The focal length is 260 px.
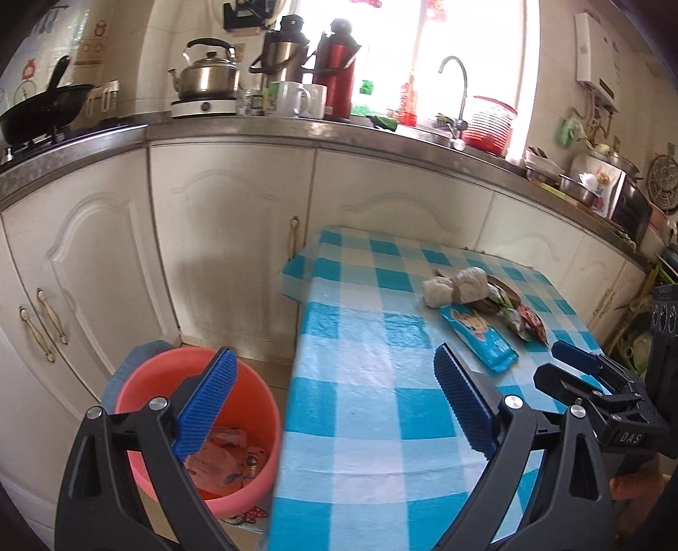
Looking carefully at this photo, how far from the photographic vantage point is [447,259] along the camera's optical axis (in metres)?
0.503

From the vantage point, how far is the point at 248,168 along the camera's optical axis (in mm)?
491

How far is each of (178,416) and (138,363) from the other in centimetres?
34.5

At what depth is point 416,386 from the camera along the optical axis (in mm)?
233

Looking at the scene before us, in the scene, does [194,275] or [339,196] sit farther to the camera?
[194,275]

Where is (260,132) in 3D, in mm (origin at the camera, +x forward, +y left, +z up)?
(430, 143, 277)

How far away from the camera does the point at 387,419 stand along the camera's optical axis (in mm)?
199

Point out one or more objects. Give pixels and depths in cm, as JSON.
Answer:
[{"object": "round orange plastic bucket", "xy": [259, 399], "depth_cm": 30.6}, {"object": "blue-and-white checked tablecloth", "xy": [373, 382], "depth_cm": 23.3}]

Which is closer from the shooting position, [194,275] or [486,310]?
[486,310]

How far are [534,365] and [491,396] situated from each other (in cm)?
30.9

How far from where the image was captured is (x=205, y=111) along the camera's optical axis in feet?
1.842

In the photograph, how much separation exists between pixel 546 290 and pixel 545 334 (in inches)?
9.55

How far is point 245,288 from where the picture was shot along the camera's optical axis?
2.164ft

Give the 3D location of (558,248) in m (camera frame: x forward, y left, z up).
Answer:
(0.542, -0.643, 0.084)

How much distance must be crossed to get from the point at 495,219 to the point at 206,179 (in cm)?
67.4

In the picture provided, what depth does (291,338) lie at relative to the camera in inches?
29.82

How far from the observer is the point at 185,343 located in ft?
2.710

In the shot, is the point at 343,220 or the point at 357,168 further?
the point at 343,220
